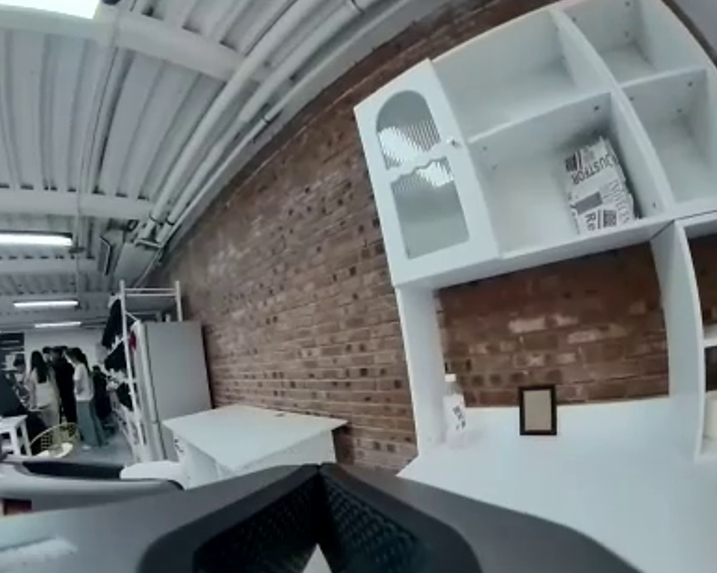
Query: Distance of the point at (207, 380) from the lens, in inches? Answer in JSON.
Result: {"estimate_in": 85.7}
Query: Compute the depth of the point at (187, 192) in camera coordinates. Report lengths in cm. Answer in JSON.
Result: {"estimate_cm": 191.2}
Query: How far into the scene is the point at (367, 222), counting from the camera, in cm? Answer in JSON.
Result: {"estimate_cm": 121.0}
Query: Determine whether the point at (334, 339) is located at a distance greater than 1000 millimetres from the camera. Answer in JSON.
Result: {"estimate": true}
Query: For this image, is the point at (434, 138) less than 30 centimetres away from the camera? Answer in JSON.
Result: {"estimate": false}
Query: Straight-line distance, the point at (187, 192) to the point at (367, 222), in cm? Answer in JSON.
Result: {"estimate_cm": 159.5}
